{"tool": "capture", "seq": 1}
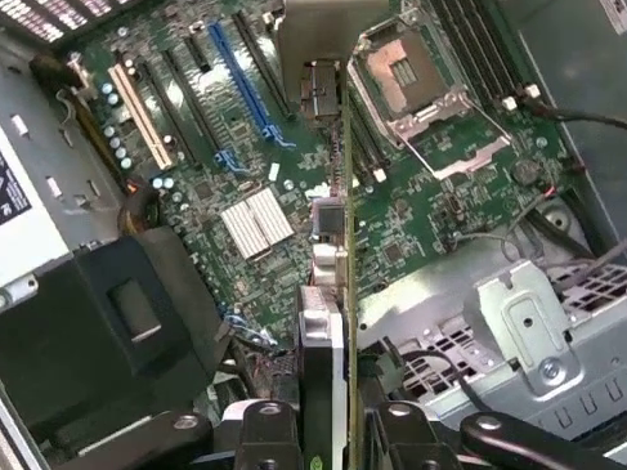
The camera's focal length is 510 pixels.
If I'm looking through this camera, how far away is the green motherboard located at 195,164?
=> Close to 385 millimeters.
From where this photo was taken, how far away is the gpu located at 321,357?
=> Depth: 132 millimeters.
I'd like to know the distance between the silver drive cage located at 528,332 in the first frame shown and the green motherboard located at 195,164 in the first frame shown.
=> Roughly 264 millimeters.
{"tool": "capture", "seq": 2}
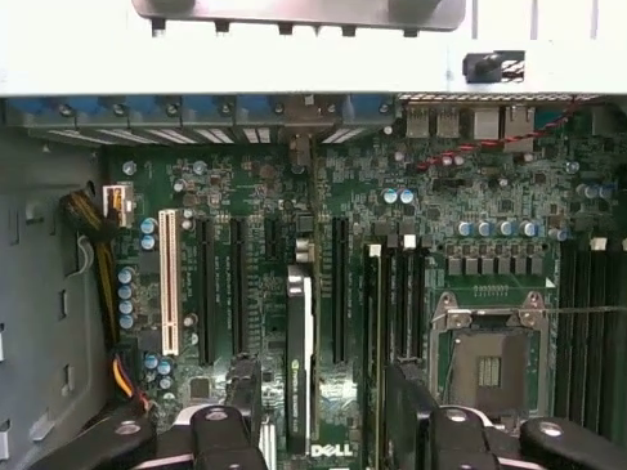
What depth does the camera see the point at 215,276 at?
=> I'd estimate 306 millimeters.
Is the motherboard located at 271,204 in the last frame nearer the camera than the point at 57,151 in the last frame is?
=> Nope
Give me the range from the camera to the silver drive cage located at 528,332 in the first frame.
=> I'd estimate 337 millimeters.
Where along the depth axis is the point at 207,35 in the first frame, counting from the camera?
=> Roughly 388 millimeters.
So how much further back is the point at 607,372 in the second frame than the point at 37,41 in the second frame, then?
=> Looks like 188 millimeters.
